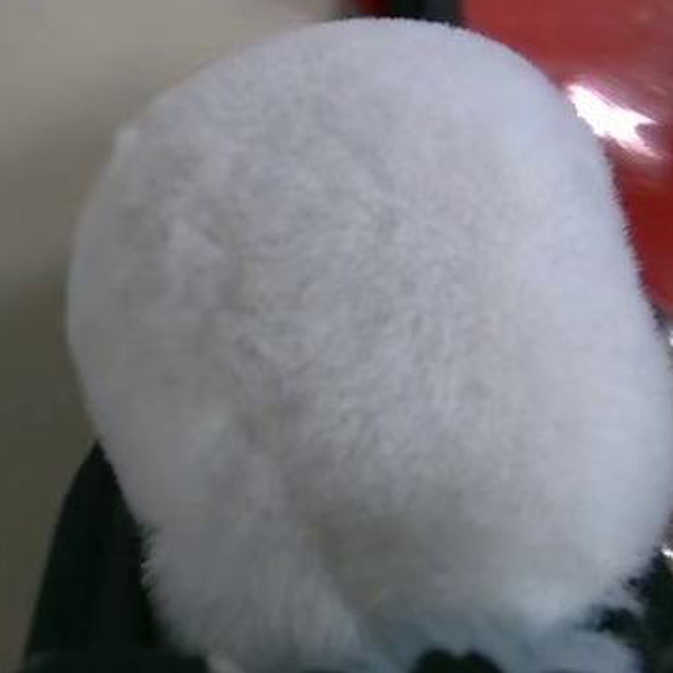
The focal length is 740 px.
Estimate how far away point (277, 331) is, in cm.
6.0
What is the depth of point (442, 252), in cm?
6.1
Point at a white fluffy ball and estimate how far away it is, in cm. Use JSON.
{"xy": [380, 367], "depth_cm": 5.9}
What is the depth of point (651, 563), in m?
0.064
